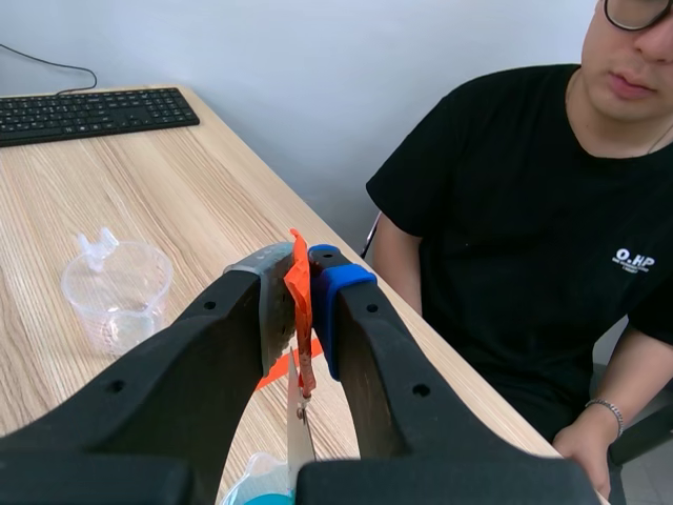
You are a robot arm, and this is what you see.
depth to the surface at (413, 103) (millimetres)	853
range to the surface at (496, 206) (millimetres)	603
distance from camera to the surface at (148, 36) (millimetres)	782
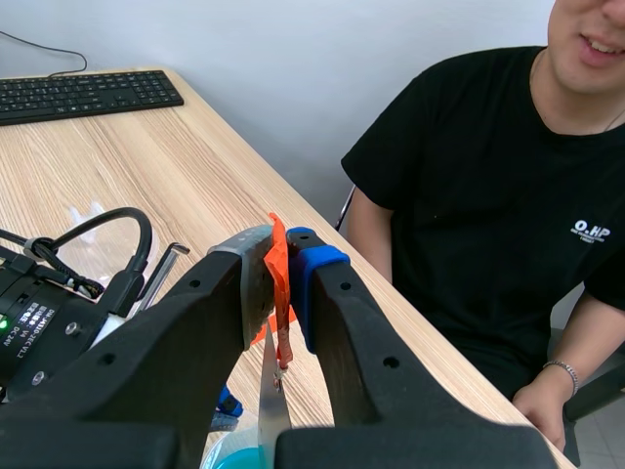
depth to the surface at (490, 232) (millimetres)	607
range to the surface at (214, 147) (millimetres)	679
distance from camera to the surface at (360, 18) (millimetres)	750
